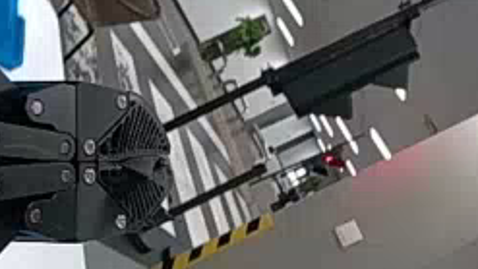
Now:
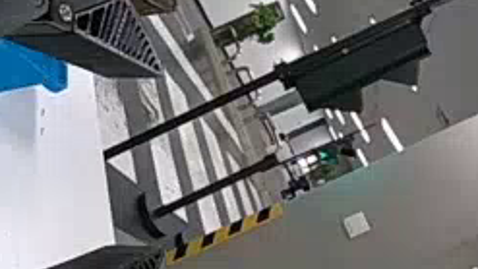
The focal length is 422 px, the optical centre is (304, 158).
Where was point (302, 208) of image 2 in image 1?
[293, 217]
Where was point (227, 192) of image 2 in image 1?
[215, 204]
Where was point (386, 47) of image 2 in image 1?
[375, 51]
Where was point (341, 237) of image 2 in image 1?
[333, 247]
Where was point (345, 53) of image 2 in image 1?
[333, 57]
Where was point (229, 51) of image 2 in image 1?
[216, 65]
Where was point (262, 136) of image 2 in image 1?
[250, 149]
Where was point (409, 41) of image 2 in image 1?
[398, 45]
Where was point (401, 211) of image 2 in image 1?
[395, 219]
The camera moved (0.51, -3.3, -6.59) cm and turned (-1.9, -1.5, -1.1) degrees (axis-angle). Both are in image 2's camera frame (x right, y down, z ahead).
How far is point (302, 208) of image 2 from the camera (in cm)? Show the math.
In image 1: (293, 217)
Lens distortion: small
With the camera's turn undone = (293, 217) rotated by (1.9, 1.5, 1.1) degrees = (303, 203)
Parallax in y = 203 - 208 = -5 px, too small to triangulate
Depth ≈ 254.9 cm
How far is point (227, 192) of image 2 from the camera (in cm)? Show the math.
In image 1: (215, 204)
Lens distortion: small
With the camera's turn undone = (215, 204) rotated by (1.9, 1.5, 1.1) degrees = (226, 188)
Parallax in y = 188 - 192 = -4 px, too small to triangulate
Depth ≈ 498.7 cm
